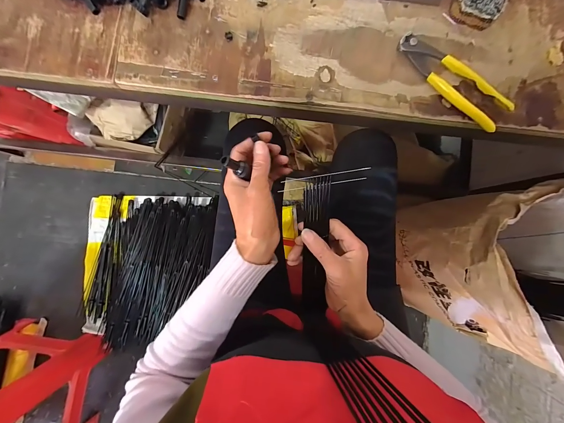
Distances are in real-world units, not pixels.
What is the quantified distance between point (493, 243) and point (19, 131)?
3.860ft

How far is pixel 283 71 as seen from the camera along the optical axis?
1.109 feet

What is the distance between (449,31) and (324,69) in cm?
17.9

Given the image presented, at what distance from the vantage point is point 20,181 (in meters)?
1.03

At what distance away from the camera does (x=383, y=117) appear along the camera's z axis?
34.1 centimetres

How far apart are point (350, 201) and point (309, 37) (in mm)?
240

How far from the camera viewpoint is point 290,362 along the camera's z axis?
24.3cm

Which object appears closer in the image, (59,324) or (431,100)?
(431,100)

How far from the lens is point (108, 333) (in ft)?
3.02

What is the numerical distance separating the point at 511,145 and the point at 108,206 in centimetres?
141.6

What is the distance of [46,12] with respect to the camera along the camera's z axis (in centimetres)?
33.4

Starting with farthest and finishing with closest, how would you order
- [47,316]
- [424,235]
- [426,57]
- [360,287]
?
[47,316] → [424,235] → [426,57] → [360,287]

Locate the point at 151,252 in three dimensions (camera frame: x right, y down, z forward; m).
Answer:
(-0.490, 0.154, 0.952)

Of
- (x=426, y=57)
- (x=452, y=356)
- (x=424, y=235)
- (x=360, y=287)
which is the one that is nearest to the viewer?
(x=360, y=287)

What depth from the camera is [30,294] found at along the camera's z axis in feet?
3.30

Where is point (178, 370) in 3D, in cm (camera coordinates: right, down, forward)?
(-13.1, 20.0, 31.9)

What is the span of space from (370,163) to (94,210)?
109.7 centimetres

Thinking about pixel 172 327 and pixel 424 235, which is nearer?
pixel 172 327

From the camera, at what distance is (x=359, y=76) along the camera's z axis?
0.34 meters

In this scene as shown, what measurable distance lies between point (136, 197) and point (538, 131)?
3.832 ft

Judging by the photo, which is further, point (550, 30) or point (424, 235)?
point (424, 235)

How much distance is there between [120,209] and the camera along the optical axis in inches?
40.64

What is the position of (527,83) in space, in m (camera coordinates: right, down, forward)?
(0.325, -0.169, 0.336)
